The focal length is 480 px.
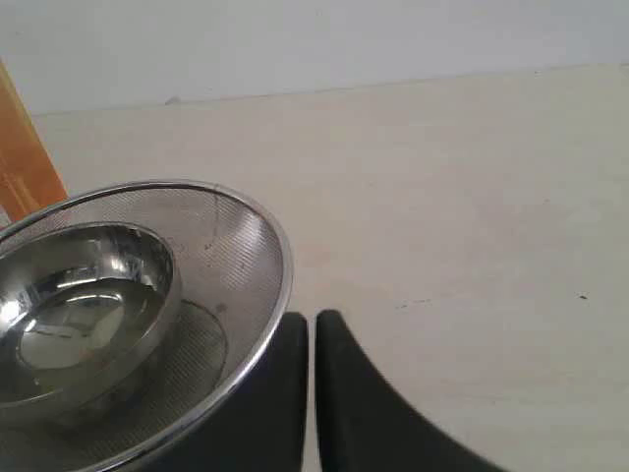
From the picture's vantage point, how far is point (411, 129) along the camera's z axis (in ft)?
1.970

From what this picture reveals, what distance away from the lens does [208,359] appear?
0.335m

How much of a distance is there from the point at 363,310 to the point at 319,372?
281 millimetres

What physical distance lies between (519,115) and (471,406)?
0.420 meters

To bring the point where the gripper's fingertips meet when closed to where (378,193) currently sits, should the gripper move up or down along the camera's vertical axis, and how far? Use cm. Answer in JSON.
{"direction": "up", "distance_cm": 5.5}

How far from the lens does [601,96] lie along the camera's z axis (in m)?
0.624

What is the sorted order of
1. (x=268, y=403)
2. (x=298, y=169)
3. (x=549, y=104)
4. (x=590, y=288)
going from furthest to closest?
(x=549, y=104) > (x=298, y=169) > (x=590, y=288) > (x=268, y=403)

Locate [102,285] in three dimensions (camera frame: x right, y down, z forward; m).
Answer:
(-0.164, 0.055, 0.381)

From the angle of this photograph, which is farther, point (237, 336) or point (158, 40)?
point (158, 40)

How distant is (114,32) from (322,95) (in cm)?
29.8

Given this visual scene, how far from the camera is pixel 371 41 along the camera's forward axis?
672mm

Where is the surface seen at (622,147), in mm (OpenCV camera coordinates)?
(330, -72, 522)

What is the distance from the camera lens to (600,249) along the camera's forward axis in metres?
0.400

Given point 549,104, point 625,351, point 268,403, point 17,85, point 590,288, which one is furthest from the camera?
point 17,85

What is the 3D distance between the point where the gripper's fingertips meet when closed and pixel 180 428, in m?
0.144

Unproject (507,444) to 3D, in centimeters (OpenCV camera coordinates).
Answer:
(11.0, 13.0, 27.8)

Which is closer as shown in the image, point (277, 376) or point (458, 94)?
point (277, 376)

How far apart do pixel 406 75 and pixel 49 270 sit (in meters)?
0.533

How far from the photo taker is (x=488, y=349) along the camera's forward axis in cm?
33.0

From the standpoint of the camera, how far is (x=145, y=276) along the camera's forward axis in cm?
37.5

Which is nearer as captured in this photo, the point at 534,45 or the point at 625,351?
the point at 625,351

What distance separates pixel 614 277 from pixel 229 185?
36.9 centimetres

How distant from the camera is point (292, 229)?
1.504 feet

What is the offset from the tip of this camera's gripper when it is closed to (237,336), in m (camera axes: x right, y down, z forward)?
(-0.053, 0.054, 0.224)

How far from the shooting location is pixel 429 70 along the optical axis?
0.699 meters

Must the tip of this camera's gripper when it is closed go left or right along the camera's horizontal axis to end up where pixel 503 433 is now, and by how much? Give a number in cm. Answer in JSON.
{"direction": "right", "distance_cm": 11.1}

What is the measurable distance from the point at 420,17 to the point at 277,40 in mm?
194
